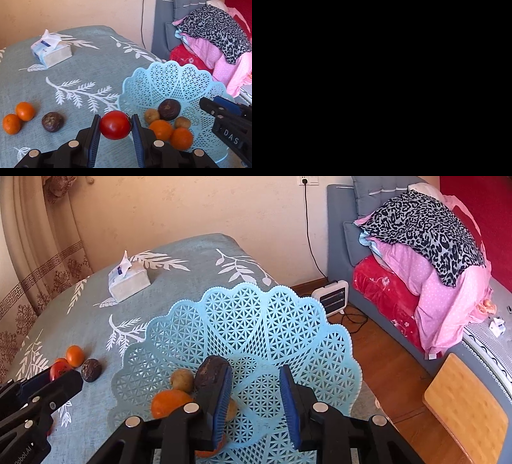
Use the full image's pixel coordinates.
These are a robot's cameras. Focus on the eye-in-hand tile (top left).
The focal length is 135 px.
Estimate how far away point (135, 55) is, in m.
0.394
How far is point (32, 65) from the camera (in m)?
0.357
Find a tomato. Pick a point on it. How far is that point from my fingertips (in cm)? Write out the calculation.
Where the fingertips would meet: at (115, 119), depth ≈ 13.1 cm
Tomato: at (114, 124), depth ≈ 10.6 cm
Forward = object depth − fingertip depth = 10.6 − 13.1 = -2.5 cm
Right of the fingertips ≈ -0.1 cm
Down from the fingertips ≈ -0.2 cm
Total distance = √(forward² + right² + down²) = √((-2.5)² + (-0.1)² + (-0.2)²) = 2.5 cm
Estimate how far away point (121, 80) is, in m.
0.314
